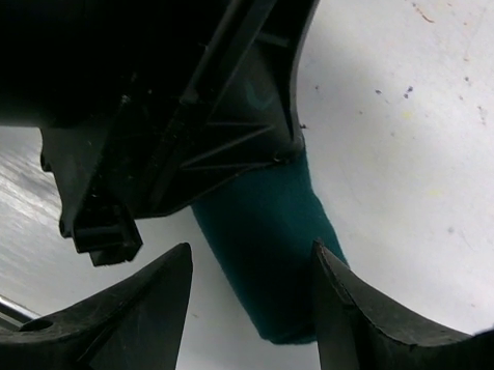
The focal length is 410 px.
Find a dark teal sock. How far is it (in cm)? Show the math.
Pixel: (263, 221)
Opposite edges: (246, 174), (309, 341)
Size in the image = sqrt((309 - 246)**2 + (341 - 174)**2) = 178 px
True size ~ 6.8 cm
Depth = focal length * true size / size in the image = 410 * 6.8 / 178 = 15.7 cm
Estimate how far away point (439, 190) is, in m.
0.208
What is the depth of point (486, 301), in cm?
22.2
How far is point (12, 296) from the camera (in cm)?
17.3
